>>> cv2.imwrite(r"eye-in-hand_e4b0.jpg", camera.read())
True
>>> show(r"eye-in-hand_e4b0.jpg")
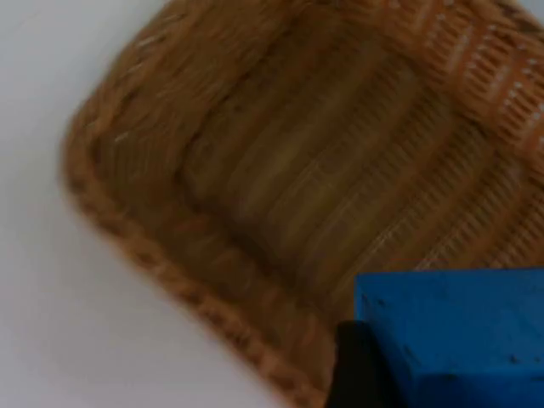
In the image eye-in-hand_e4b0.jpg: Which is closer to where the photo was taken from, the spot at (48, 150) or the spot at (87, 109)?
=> Between the spot at (48, 150) and the spot at (87, 109), the one that comes first in depth is the spot at (87, 109).
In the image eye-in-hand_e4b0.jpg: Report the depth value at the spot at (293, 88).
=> The camera is separated from the spot at (293, 88) by 26.8 cm.
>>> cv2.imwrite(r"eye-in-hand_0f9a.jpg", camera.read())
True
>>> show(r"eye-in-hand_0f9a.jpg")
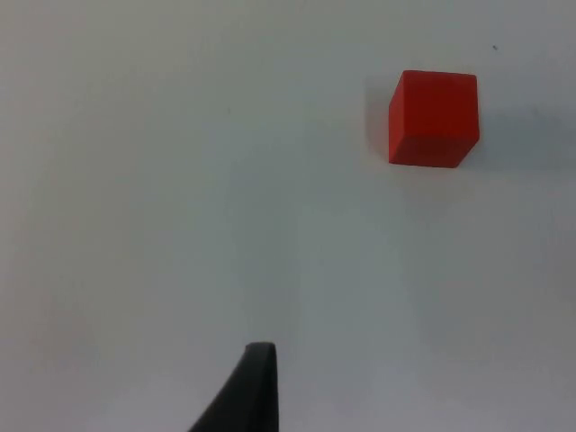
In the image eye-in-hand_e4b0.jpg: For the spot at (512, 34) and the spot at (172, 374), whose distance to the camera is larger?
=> Of the spot at (512, 34) and the spot at (172, 374), the one farther from the camera is the spot at (172, 374).
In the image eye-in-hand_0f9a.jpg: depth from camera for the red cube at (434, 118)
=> In camera coordinates, the red cube at (434, 118) has a depth of 35.3 cm.
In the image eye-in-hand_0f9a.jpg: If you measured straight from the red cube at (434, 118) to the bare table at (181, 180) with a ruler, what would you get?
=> The vector from the red cube at (434, 118) to the bare table at (181, 180) has a length of 17.4 cm.
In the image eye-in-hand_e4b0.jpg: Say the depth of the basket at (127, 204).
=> The picture puts the basket at (127, 204) at a depth of 23.5 cm.
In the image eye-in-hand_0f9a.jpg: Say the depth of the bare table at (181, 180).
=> The distance from the camera to the bare table at (181, 180) is 38.4 cm.
